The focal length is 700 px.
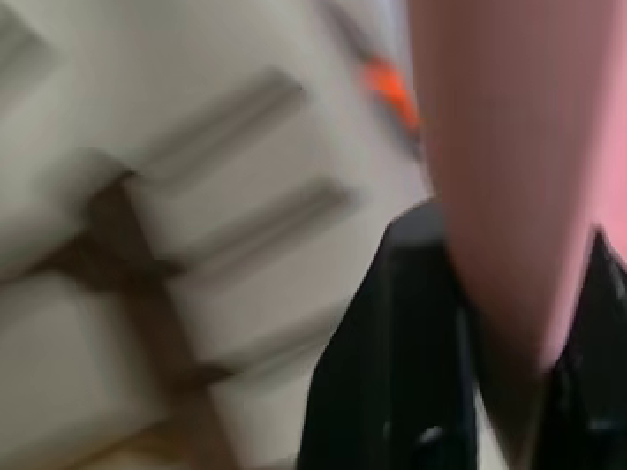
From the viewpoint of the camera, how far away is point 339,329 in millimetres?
68

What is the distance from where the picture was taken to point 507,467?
2.67 inches

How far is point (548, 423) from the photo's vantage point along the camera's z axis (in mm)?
63

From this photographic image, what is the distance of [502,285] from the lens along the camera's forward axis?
0.214ft

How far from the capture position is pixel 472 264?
6.8 cm

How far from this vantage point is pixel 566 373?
0.201 feet

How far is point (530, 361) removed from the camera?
64mm

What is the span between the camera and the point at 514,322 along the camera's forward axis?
0.064m

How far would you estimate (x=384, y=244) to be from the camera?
7.3 centimetres
